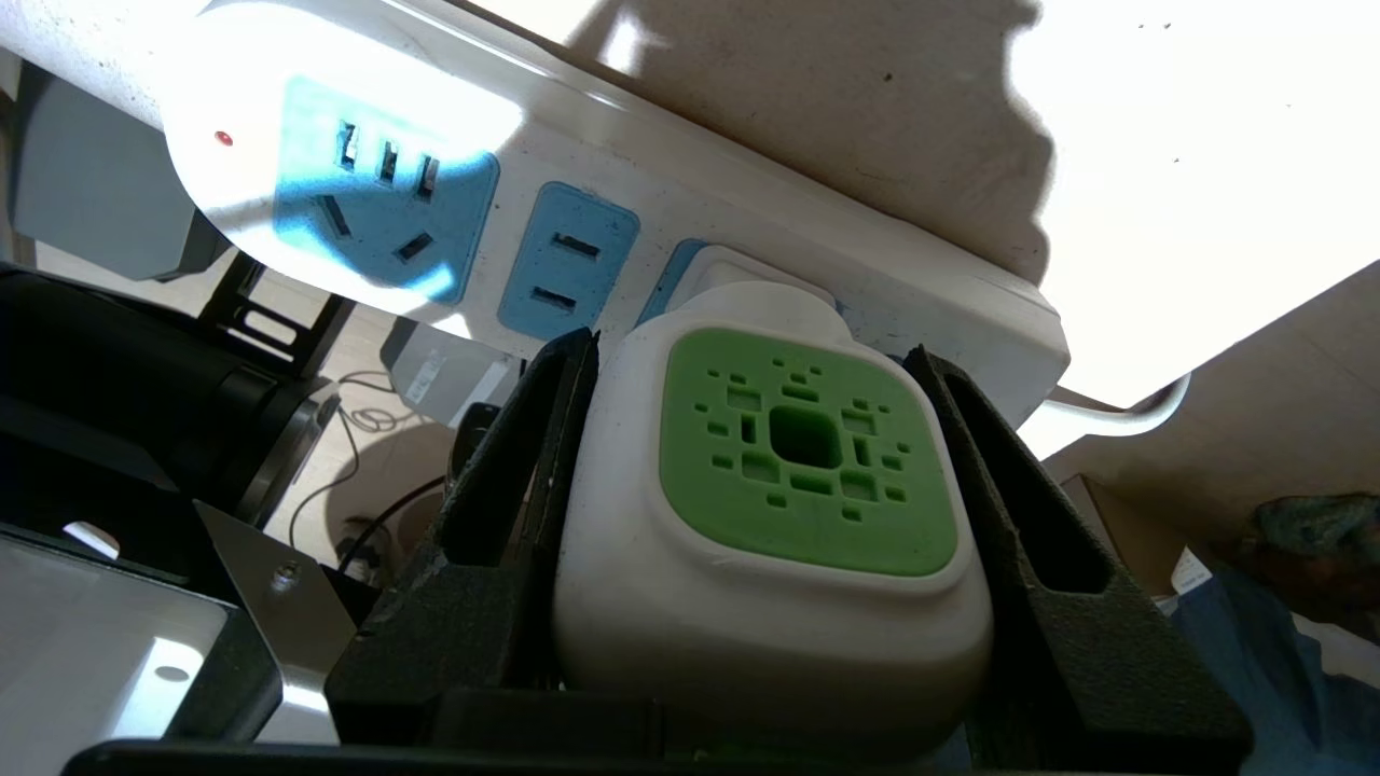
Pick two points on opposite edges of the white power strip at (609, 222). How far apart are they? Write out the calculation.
Real size ≈ 16.9 cm
Opposite edges: (165, 69), (1057, 377)
Size in the image = √((1057 − 165)² + (377 − 69)²) = 944 px
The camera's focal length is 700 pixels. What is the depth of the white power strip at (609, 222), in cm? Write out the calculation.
Distance from the camera = focal length × real size / size in the image = 700 × 16.9 / 944 = 12.5 cm
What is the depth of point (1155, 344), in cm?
16.7
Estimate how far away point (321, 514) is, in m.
1.450
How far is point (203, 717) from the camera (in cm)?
29.5
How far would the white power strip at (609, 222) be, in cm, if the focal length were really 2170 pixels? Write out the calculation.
Distance from the camera = focal length × real size / size in the image = 2170 × 16.9 / 944 = 38.8 cm
